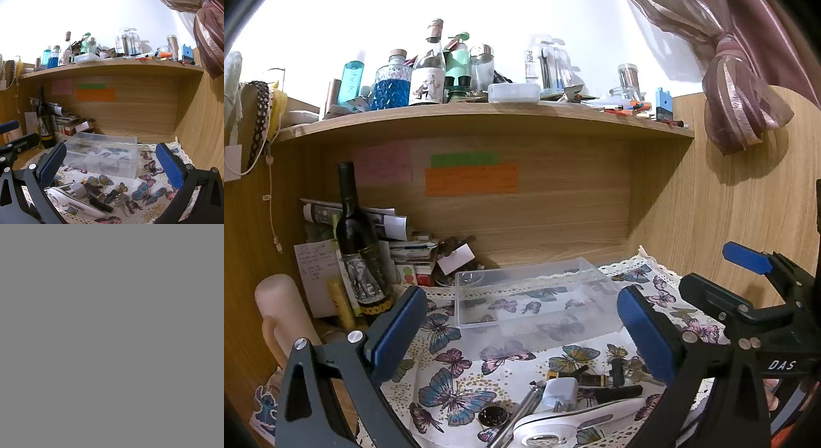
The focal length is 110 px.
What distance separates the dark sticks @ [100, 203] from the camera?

approximately 18.1 centimeters

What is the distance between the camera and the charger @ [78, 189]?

approximately 20.0 centimeters

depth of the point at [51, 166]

approximately 7.1 centimeters

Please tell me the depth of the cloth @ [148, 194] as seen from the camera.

approximately 21.0 centimeters

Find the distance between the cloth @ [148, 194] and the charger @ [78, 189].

approximately 18.4 centimeters

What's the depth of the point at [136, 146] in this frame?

approximately 34.6 centimeters

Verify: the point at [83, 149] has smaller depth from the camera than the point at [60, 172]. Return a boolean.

false

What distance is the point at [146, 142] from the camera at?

approximately 53.0 centimeters

